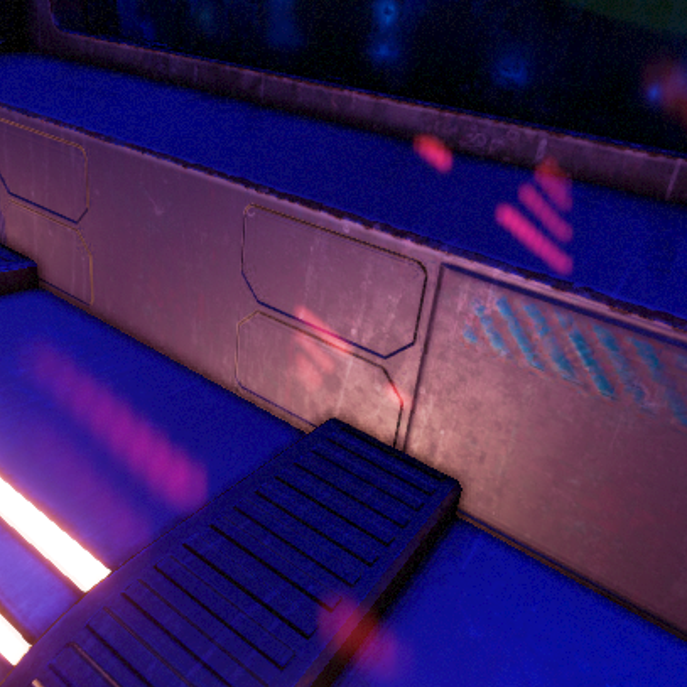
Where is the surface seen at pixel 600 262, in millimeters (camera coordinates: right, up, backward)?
(553, 175, -1087)

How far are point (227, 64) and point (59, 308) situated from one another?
3.63ft

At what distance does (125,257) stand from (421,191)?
1.05 m

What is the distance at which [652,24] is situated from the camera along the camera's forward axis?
133 cm

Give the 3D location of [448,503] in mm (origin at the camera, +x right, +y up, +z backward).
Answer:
(253, -371, -1290)

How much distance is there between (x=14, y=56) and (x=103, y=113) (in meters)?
1.16

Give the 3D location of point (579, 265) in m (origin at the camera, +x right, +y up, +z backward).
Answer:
(0.50, 0.17, -1.08)

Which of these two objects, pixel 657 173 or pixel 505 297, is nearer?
pixel 505 297

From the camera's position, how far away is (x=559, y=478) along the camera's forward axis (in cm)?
117

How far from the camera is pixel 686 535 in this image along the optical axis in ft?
3.42

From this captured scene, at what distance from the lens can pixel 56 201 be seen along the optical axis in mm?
2031

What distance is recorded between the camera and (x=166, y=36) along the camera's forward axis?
2447 millimetres

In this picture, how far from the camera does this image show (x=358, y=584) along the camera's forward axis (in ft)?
3.51

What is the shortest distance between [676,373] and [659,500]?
28 centimetres

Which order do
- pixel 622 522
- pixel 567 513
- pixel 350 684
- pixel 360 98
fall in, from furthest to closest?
pixel 360 98 > pixel 567 513 > pixel 622 522 > pixel 350 684

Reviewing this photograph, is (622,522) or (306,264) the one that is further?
(306,264)

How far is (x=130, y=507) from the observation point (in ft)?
4.37

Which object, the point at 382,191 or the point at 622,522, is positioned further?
the point at 382,191

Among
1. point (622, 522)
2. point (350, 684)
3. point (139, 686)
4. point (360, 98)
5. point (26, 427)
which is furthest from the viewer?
point (360, 98)

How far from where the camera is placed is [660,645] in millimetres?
1106

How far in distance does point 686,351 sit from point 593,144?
718 mm

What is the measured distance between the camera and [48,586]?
1.16m

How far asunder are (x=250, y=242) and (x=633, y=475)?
111 cm
